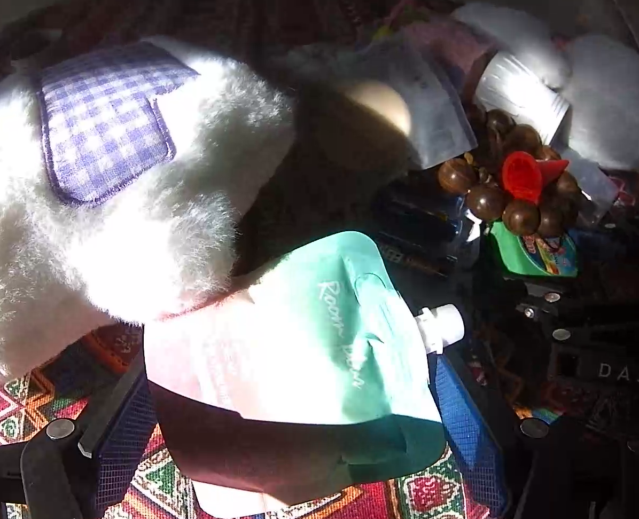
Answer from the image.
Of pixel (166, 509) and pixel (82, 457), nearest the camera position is pixel (82, 457).
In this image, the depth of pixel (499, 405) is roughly 0.07 meters.
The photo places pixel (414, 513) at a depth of 0.13 meters.
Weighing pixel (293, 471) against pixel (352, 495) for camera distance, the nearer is pixel (293, 471).
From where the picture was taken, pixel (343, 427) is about 0.08 meters away.
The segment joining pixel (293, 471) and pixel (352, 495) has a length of 0.08 meters.
